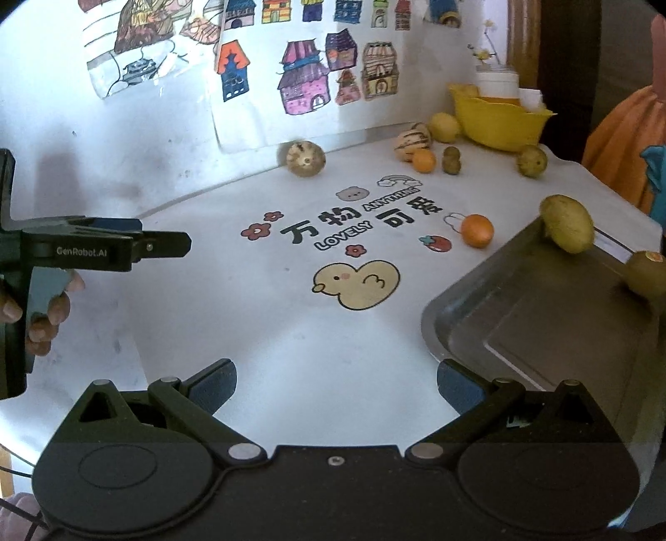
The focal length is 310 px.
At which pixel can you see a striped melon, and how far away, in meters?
(306,158), 0.378 meters

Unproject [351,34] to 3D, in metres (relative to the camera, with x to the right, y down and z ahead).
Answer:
(0.021, -0.373, 0.349)

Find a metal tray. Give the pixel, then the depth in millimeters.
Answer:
(541, 333), 200 millimeters

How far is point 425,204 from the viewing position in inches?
13.31

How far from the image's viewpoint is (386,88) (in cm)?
43.6

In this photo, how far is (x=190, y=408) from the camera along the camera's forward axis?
0.228 ft

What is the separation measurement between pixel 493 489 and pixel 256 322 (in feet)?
0.671

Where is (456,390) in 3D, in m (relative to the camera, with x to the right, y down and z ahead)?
(0.045, 0.039, 0.106)

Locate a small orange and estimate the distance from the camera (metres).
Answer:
(478, 230), 0.269 metres

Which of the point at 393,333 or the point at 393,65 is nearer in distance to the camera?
the point at 393,333

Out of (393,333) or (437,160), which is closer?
(393,333)

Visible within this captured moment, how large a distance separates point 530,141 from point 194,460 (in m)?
0.617

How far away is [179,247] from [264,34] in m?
0.302

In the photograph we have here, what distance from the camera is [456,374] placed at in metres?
0.107

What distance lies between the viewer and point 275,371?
19.5 centimetres

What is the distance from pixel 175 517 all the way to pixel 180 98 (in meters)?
0.404

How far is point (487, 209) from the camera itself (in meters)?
0.331

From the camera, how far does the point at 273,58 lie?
319mm

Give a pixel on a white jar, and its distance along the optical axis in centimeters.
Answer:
(498, 85), 40.6 centimeters

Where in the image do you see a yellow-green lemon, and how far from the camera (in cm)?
[568,225], 24.4 cm

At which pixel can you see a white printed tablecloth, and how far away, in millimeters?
(291,333), 218 millimeters

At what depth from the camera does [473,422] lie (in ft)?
0.212

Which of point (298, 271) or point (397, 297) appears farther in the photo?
point (298, 271)
